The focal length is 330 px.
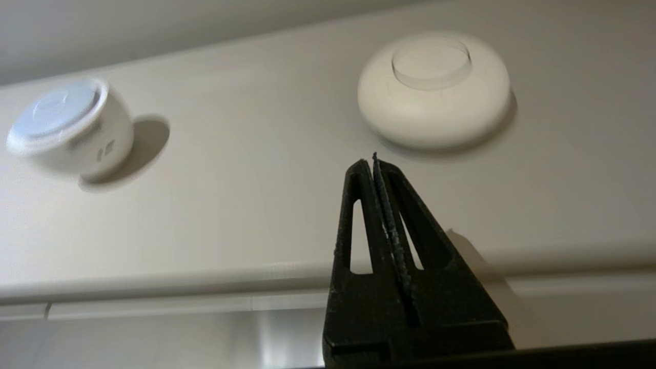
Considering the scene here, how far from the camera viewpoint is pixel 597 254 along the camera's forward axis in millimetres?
190

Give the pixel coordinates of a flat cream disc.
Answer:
[432, 89]

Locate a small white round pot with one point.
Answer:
(67,128)

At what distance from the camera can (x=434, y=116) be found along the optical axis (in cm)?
22.8

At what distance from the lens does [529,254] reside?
0.195 metres
